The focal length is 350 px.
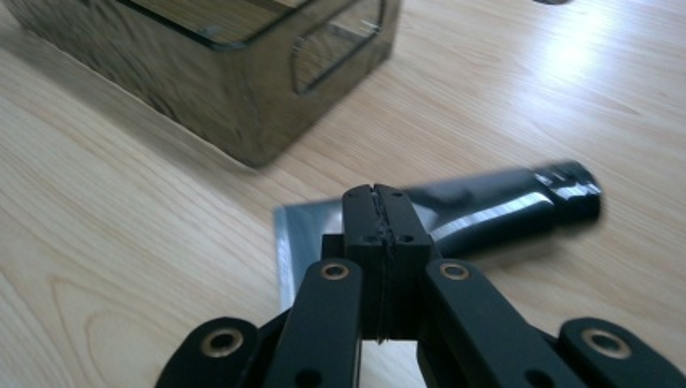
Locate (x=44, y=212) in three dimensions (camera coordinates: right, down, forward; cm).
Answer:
(-15.3, 1.0, 18.0)

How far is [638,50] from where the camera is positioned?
272 millimetres

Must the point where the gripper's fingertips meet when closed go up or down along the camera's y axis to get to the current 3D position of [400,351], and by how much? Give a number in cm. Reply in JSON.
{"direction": "down", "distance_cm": 6.0}

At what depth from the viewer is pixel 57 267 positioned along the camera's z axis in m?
0.16

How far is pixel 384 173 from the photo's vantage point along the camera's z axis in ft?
0.66

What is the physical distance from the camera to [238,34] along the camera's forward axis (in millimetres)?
268

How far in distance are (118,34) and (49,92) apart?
0.319ft

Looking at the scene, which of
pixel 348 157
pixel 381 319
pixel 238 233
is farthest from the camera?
pixel 348 157

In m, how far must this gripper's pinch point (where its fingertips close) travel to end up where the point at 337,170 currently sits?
0.09

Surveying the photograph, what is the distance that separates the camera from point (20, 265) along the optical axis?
16.3cm

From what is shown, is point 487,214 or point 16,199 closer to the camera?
point 487,214

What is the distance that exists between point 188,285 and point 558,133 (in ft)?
0.76

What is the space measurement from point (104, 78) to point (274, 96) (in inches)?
6.07

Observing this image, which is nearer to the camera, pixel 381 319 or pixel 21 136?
pixel 381 319

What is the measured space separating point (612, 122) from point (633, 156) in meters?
0.03

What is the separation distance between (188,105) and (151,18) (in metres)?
0.05

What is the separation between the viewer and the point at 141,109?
0.734 feet

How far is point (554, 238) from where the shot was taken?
0.16m

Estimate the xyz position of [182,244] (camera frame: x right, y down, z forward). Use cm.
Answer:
(-7.8, 2.5, 17.2)

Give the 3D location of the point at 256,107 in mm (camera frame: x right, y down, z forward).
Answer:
(-39, -39, 160)

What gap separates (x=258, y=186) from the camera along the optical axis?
19.2 centimetres

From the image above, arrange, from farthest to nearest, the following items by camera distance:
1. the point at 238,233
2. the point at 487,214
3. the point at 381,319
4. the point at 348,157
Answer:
the point at 348,157 > the point at 238,233 > the point at 487,214 > the point at 381,319

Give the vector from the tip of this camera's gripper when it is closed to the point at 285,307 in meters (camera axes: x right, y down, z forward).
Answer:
(-0.034, 0.044, 0.043)

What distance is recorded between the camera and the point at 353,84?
23.2 cm

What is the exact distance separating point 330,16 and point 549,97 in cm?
16.4

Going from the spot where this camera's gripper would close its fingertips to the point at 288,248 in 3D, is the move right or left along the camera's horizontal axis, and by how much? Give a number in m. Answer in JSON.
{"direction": "left", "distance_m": 0.035}

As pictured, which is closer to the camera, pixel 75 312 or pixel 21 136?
pixel 75 312
